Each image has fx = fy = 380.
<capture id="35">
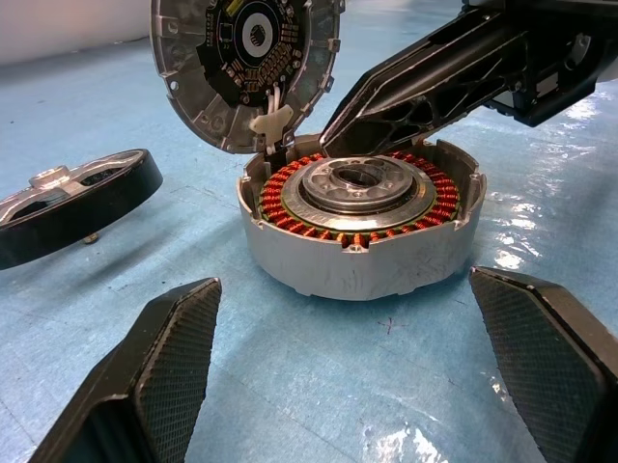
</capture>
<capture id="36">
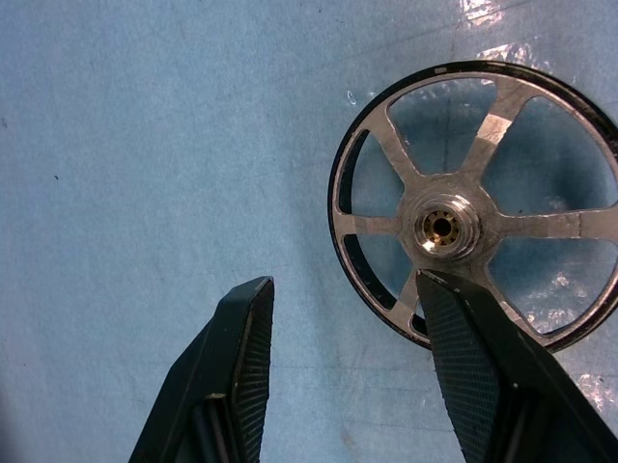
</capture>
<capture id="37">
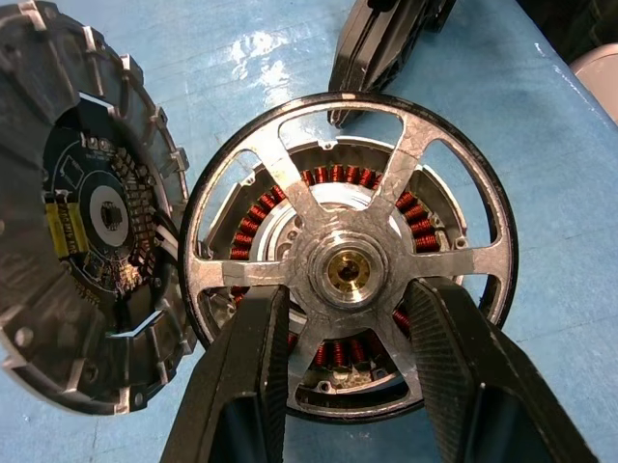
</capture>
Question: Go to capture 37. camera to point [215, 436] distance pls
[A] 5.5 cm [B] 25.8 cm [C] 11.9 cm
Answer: [A]

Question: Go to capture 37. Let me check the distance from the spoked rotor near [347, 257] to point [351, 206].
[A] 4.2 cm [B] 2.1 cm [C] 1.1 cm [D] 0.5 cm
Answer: [B]

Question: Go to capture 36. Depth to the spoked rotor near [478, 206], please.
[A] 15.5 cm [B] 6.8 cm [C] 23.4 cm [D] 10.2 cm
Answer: [D]

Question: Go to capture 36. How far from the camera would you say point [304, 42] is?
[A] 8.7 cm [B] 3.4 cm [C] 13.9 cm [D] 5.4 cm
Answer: [C]

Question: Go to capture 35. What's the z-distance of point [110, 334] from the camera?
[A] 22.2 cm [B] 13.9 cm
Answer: [B]

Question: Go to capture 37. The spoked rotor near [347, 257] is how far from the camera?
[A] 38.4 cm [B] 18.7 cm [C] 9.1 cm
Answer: [C]

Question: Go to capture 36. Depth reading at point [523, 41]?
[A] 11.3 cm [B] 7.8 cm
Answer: [A]

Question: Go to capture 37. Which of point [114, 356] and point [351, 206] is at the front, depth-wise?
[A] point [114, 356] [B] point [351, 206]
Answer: [A]

